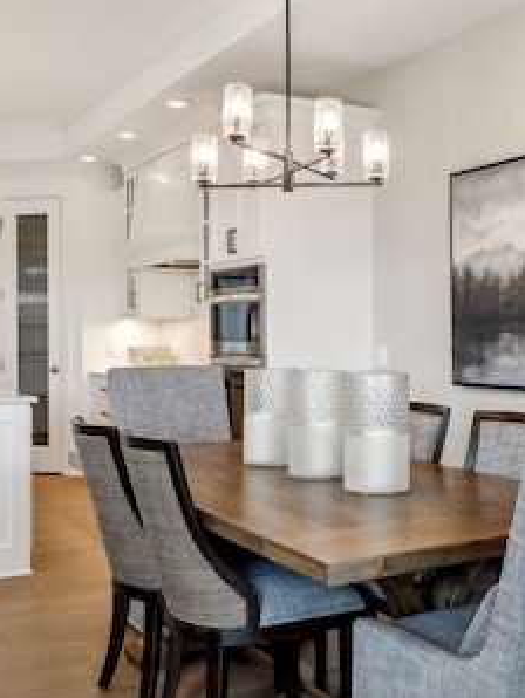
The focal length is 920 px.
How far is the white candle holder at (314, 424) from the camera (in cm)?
268.8
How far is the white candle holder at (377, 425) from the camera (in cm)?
246.9
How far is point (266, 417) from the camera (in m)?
2.975
